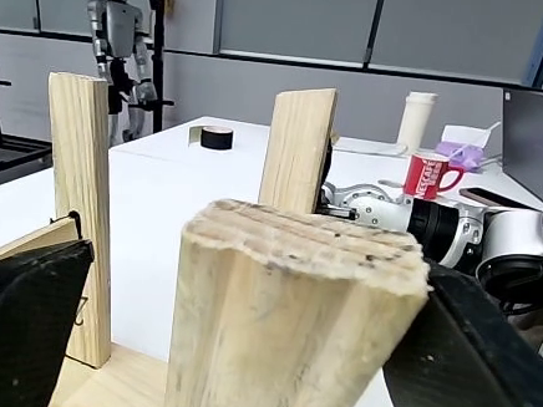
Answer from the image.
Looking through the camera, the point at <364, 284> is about 6.5cm away.
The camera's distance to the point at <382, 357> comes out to 7.2cm.
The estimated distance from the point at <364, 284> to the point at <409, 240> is 1.8cm.
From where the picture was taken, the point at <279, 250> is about 7.3cm away.
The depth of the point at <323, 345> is 7.3cm.
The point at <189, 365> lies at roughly 8.9cm from the camera.
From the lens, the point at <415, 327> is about 7.4cm away.
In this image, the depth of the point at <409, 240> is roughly 7.7cm.
